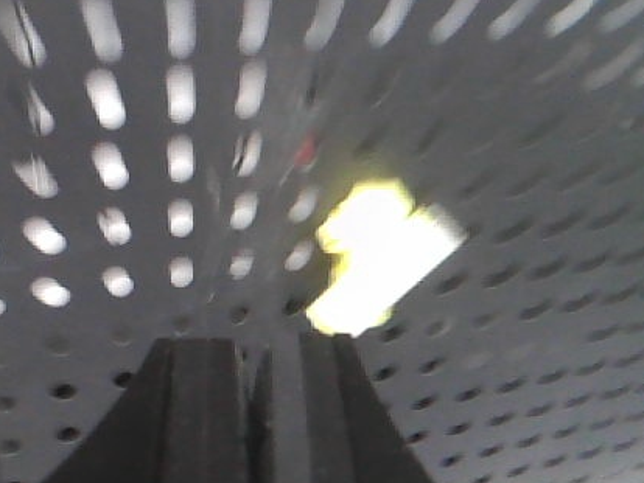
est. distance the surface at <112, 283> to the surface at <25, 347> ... 2.9 cm
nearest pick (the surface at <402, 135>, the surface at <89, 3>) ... the surface at <89, 3>
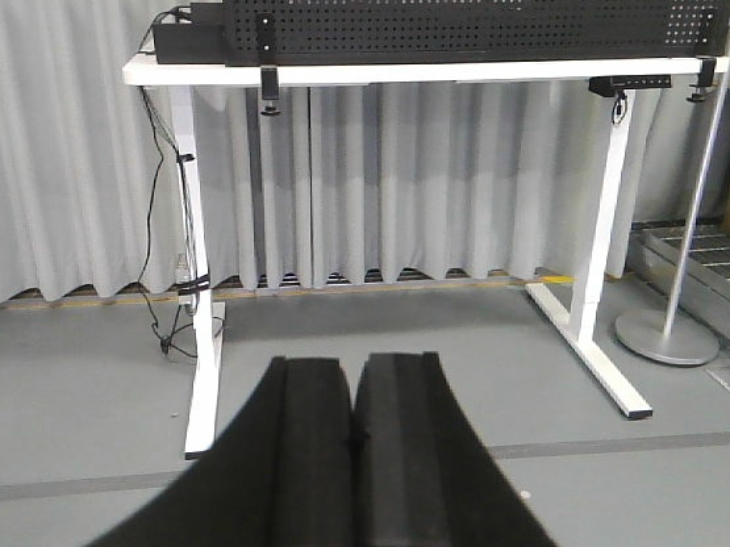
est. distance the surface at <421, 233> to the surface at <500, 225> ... 26.9 cm
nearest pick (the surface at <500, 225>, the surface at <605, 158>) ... the surface at <605, 158>
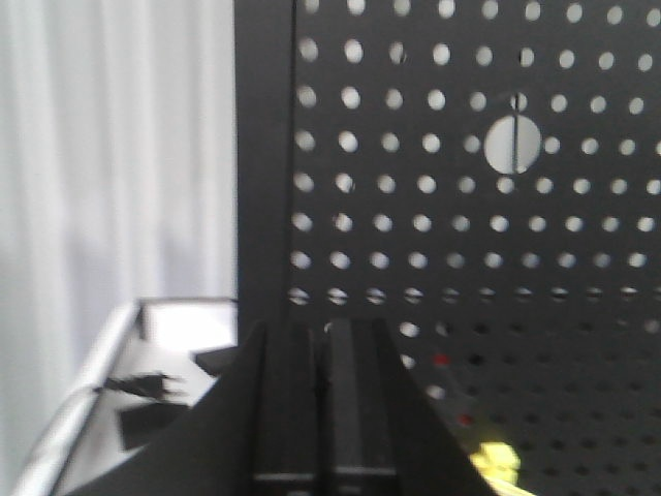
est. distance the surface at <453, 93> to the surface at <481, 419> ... 14.8 cm
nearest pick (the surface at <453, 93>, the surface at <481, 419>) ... the surface at <453, 93>
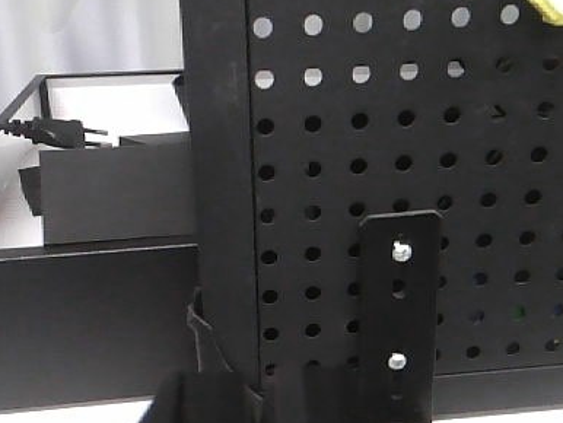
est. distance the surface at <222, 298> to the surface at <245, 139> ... 6.0 cm
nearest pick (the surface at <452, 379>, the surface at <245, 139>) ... the surface at <245, 139>
